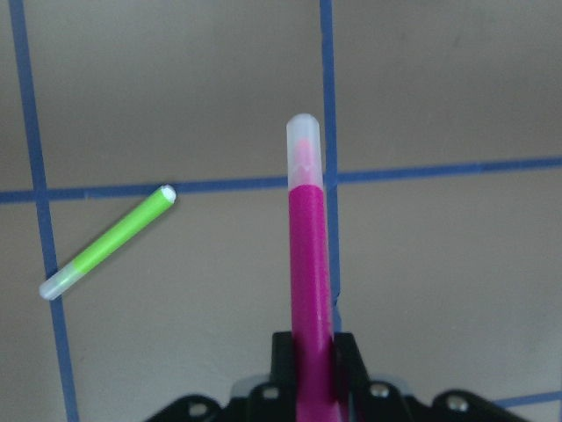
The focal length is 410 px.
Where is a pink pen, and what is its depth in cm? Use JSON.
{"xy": [317, 403], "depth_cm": 13.1}
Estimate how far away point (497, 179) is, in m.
0.372
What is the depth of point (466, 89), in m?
0.358
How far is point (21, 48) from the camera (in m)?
0.314
